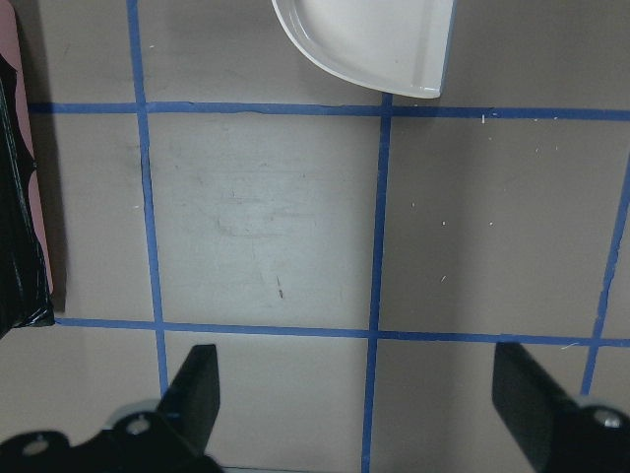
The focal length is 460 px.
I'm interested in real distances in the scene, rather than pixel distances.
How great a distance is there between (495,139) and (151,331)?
42.0 cm

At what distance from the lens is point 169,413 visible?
0.11m

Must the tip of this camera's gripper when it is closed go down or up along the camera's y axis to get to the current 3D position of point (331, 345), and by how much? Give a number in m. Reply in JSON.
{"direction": "down", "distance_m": 0.084}

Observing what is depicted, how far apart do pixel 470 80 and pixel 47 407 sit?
23.81 inches

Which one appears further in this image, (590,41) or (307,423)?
(307,423)

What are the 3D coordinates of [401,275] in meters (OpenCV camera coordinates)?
(0.083, 0.042, 0.487)

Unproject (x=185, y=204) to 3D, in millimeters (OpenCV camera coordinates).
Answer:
(-142, -32, 475)

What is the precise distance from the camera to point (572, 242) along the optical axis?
468 millimetres

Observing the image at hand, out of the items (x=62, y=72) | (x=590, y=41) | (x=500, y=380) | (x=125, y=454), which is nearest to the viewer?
(x=125, y=454)

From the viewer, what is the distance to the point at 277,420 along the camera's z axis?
0.55 metres

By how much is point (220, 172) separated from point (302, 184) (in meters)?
0.08

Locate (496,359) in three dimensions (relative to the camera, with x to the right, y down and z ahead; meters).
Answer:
(0.053, 0.038, 0.140)

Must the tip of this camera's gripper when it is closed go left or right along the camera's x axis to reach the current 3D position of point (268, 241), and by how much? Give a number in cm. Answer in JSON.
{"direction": "left", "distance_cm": 6.9}

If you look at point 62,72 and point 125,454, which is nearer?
point 125,454

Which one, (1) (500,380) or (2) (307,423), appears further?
(2) (307,423)

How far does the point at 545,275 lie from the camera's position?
47.9 centimetres

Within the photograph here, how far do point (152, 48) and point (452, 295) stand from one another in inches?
15.23

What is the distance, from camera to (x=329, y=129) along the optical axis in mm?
447

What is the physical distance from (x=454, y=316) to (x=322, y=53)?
302 millimetres

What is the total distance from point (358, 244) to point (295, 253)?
0.07m

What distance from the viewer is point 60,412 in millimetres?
560

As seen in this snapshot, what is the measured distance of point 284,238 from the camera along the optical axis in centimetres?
48.1

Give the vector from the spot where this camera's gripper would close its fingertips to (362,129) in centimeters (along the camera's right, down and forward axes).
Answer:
(2.7, -14.1, 28.6)

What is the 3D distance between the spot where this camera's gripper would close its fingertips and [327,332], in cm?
35.8

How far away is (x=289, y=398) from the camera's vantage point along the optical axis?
0.54 metres

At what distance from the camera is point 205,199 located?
473 mm

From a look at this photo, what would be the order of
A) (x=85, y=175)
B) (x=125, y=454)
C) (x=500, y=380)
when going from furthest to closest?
(x=85, y=175) → (x=500, y=380) → (x=125, y=454)
